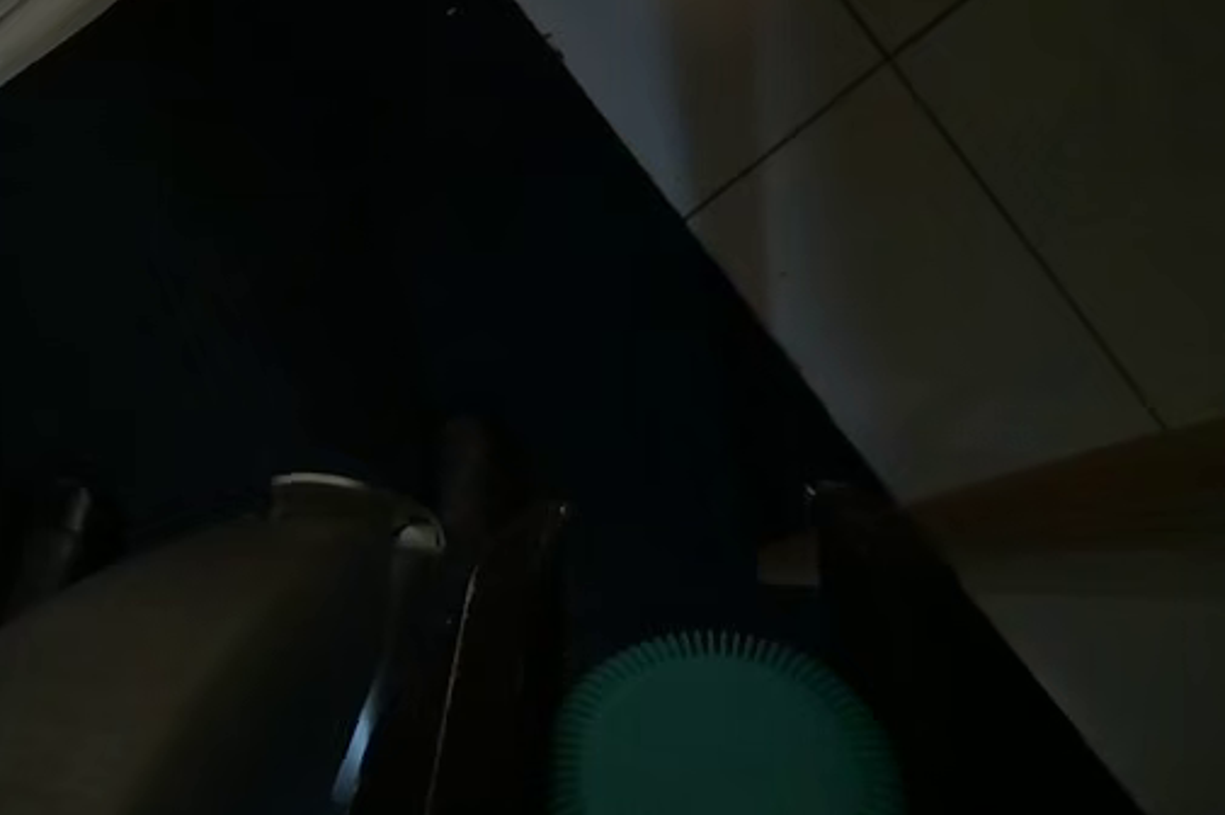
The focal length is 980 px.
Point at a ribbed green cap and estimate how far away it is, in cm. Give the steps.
Location: (724, 794)
Edge pixels: (551, 791), (903, 791)
Size in the image = 903 − 551 = 352 px
True size ≈ 2.6 cm
Depth = focal length × true size ÷ size in the image = 980 × 2.6 ÷ 352 = 7.2 cm
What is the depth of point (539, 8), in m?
0.629
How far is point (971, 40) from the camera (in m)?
0.651
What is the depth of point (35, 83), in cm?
59.8
